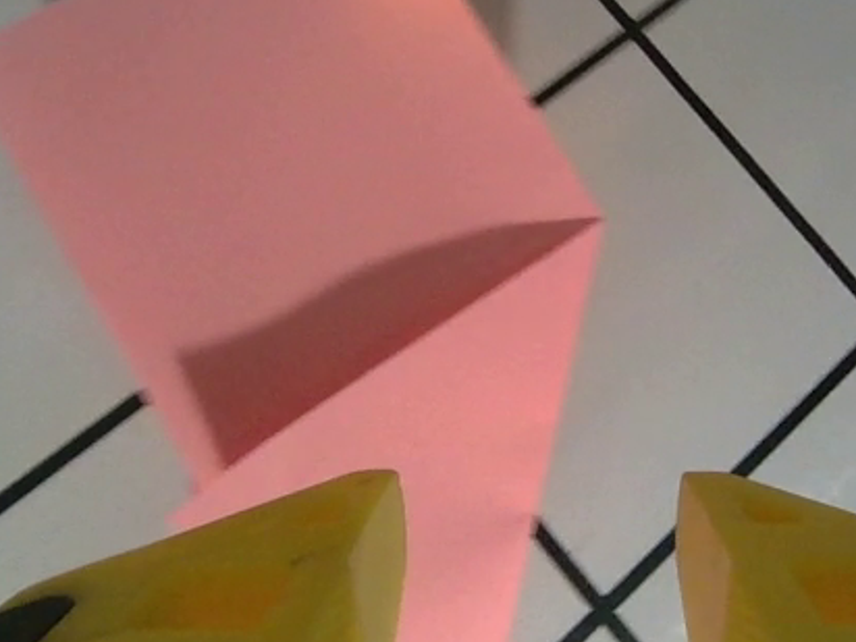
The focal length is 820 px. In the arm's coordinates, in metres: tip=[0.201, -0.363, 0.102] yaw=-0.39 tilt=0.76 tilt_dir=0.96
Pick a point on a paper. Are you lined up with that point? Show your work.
Paper: pixel (325, 223)
Going straight down, the gripper lands at: (455, 481)
Error right in the image ≈ -0.030 m
Error up in the image ≈ 0.052 m
Image right, in the arm's axes = (cos(yaw), sin(yaw)) = (cos(-0.39), sin(-0.39)) = (0.925, -0.380)
Image up, in the arm's axes = (-sin(yaw), cos(yaw)) = (0.380, 0.925)
Move = error right × image right + error up × image up = -0.030 × (0.925, -0.380) + 0.052 × (0.380, 0.925) = (-0.008, 0.059) m
Target = tip + move = (0.201, -0.363) + (-0.008, 0.059) = (0.193, -0.304) m
Length of the move = √((-0.008)² + 0.059²) = 0.060 m
Lined up (within 0.02 m)? 0.060 ≥ 0.02, so no
